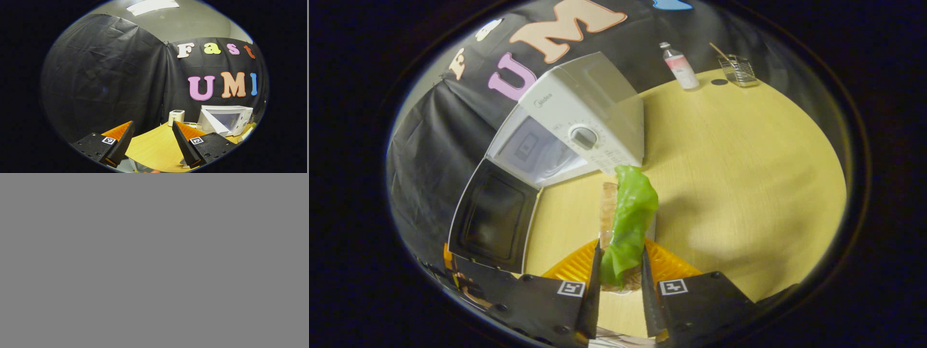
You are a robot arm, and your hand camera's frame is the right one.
Has the yellow table @ (743,169) got more than 37 centimetres of space between it and the camera? Yes or no? No
For my depth test, please say which of the bottle @ (679,67) and the microwave door @ (494,217) is the farther object. The microwave door
Compute the depth of point (687,270) in camera coordinates. Roughly 8.0 centimetres
Measure how much further back point (544,267) is relative to point (555,76). Roughly 16.2 centimetres
